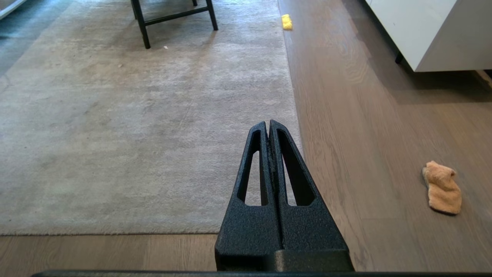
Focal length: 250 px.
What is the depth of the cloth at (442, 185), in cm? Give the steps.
Physical size ≈ 15.5 cm
Edge pixels: (437, 163), (448, 213)
Size in the image = √((448 − 437)² + (213 − 163)²) = 51 px
Depth = focal length × physical size / size in the image = 250 × 15.5 / 51 = 76.0 cm
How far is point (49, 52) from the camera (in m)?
1.349
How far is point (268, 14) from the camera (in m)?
1.534
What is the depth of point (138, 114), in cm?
103.7
